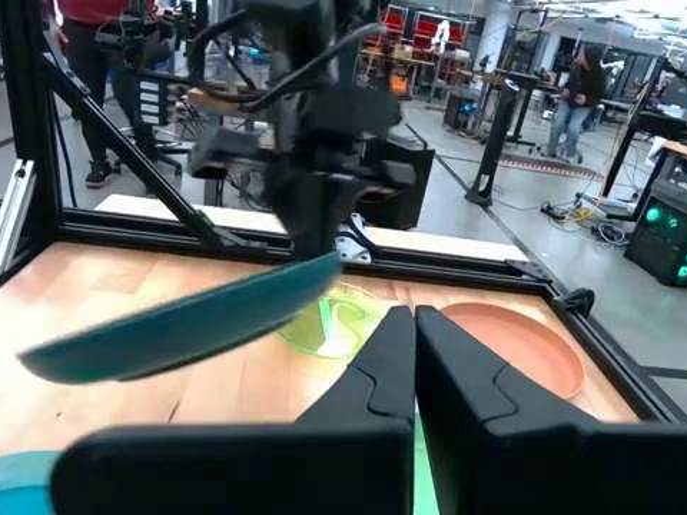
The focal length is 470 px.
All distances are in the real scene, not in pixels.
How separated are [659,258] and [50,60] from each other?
351.2 cm

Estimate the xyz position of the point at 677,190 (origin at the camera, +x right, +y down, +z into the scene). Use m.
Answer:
(2.391, -0.477, 3.200)

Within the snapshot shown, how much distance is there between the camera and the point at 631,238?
3.29 metres

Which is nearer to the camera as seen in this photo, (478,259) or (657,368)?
(478,259)

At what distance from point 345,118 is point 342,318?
300 millimetres

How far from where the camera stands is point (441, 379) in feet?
0.25

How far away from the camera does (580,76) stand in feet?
14.48

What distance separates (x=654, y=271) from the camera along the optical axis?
3.04m

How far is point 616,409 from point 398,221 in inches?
91.06

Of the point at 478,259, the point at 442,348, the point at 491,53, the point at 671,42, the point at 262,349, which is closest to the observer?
the point at 442,348

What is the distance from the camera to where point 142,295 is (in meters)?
0.56

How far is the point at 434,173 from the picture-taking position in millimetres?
4234

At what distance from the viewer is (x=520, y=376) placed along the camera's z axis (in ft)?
0.23

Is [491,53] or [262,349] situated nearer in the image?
[262,349]

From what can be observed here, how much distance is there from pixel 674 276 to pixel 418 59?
3.46 metres

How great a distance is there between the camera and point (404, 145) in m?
2.76

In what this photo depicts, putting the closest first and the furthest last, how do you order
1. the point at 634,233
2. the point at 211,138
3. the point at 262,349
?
the point at 211,138
the point at 262,349
the point at 634,233

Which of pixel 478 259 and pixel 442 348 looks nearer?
pixel 442 348

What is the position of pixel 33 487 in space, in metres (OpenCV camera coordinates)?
(-0.214, 0.159, 0.328)

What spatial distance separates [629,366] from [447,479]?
1.943 ft

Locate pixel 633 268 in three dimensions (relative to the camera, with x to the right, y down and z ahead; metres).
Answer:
(2.013, 0.074, 3.128)

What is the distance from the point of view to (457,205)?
142.22 inches

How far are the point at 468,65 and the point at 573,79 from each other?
108.4 cm
